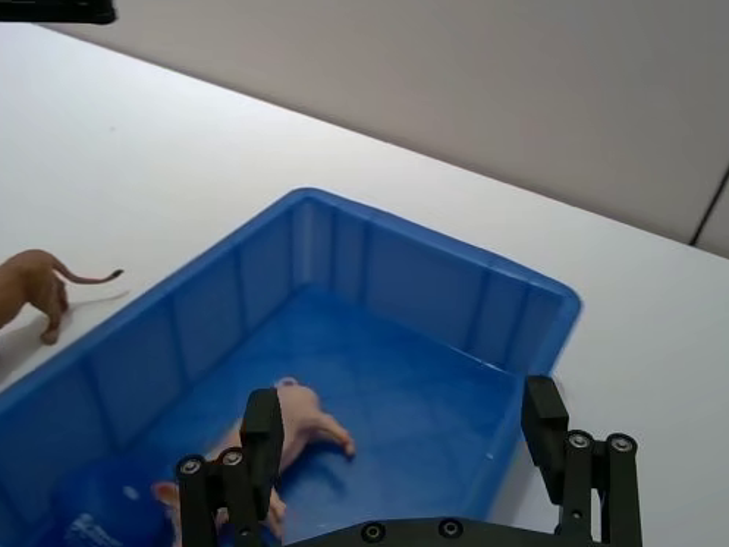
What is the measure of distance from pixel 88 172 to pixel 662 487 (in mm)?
464

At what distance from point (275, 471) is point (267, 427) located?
1.2cm

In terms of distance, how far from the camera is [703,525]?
27.5cm

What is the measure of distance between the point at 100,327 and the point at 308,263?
148mm

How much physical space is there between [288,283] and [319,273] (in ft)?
0.07

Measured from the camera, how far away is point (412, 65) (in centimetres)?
51.3

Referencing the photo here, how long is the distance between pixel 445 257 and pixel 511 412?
10.5 cm

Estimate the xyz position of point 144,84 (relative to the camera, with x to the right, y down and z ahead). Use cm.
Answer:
(-22.9, -19.7, 60.0)

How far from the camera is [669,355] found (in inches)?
14.26

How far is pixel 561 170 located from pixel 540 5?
0.14 meters

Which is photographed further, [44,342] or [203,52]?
[203,52]

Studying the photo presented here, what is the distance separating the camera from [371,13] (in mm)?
508

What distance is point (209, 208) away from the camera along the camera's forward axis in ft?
1.49

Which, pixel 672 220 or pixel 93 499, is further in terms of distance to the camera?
pixel 672 220

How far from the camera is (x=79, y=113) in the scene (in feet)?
1.80

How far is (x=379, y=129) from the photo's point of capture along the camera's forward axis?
55.9 centimetres

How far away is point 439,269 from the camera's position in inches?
12.63

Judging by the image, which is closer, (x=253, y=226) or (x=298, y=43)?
(x=253, y=226)

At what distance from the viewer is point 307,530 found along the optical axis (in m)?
0.26

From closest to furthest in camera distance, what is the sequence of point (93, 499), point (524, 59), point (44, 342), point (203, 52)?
point (93, 499) → point (44, 342) → point (524, 59) → point (203, 52)

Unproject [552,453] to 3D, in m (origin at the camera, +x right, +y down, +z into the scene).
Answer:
(0.049, 0.047, 0.149)

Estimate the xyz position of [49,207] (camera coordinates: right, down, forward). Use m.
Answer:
(-0.238, -0.050, 0.440)

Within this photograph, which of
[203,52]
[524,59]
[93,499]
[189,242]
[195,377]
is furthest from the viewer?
[203,52]
